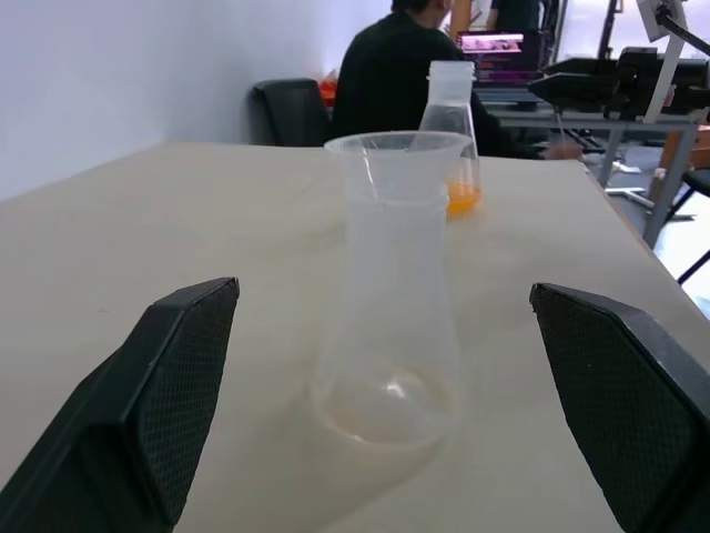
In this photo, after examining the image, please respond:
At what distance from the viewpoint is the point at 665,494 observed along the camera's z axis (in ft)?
0.198

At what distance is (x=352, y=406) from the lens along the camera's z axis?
23.2cm

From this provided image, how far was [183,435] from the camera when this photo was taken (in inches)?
2.75

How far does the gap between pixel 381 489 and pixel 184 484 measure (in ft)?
0.465

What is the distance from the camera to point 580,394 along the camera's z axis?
0.262 ft

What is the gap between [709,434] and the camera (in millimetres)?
56

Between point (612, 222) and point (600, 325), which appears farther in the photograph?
point (612, 222)

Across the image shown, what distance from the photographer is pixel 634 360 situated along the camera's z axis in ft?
0.220

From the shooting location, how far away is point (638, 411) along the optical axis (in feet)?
0.215

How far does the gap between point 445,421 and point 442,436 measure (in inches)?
0.40

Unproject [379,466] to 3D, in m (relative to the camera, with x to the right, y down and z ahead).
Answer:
(0.012, 0.092, 0.202)

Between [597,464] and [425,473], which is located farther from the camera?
[425,473]

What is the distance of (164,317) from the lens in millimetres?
72

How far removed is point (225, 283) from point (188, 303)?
0.020 metres

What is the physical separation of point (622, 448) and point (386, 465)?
5.95 inches

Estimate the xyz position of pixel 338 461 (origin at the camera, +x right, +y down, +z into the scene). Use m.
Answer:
(-0.007, 0.091, 0.205)

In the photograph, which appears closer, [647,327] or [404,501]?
[647,327]
